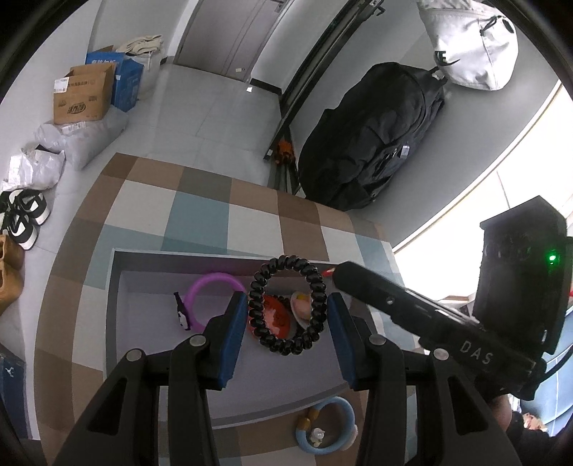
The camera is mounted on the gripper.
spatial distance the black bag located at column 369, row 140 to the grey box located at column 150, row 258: 44 cm
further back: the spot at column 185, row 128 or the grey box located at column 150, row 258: the spot at column 185, row 128
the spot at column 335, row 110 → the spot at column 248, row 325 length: 54 cm
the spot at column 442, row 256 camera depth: 53 cm
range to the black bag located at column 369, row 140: 39 cm
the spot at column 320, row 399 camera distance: 10 cm
